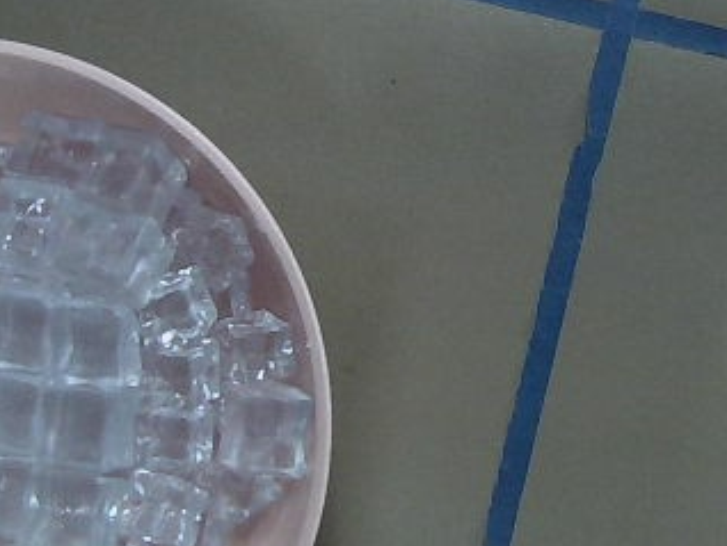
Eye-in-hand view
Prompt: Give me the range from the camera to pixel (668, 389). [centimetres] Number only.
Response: 35.8

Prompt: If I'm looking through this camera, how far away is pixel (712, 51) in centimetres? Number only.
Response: 35.6

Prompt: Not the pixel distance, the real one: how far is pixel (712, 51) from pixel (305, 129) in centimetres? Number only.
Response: 14.4

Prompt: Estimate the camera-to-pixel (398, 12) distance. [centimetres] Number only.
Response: 36.8

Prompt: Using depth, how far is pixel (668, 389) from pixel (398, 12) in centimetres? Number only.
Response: 16.1

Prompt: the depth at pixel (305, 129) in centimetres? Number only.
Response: 37.1

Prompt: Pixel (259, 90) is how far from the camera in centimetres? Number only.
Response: 37.3

